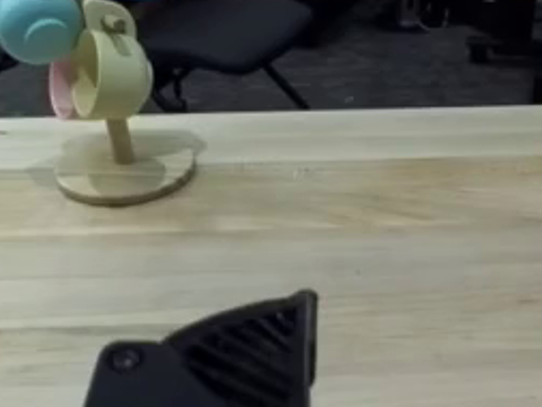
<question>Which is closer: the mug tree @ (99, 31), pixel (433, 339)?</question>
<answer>pixel (433, 339)</answer>
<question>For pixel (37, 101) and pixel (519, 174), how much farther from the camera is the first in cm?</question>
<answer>around 202.5cm</answer>
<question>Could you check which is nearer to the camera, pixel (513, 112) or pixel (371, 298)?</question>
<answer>pixel (371, 298)</answer>
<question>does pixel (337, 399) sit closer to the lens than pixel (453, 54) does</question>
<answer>yep</answer>
